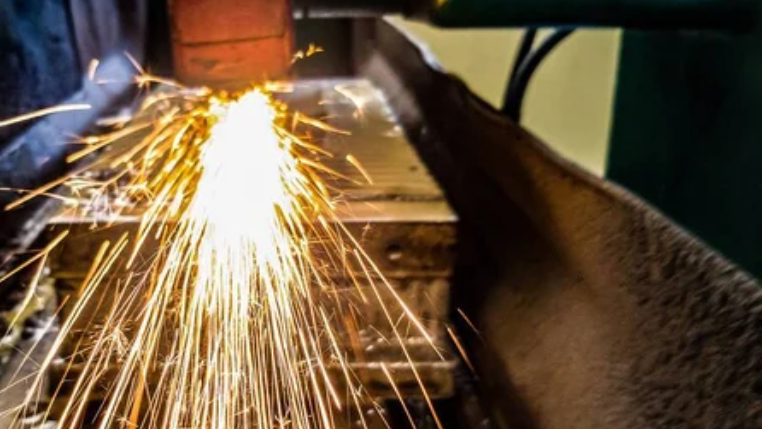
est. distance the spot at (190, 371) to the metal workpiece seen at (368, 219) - 102 mm
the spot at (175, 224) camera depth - 445 mm
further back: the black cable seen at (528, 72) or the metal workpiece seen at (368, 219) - the black cable
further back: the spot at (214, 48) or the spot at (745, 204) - the spot at (745, 204)
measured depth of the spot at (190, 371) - 433 mm
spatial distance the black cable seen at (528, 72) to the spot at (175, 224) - 222 mm
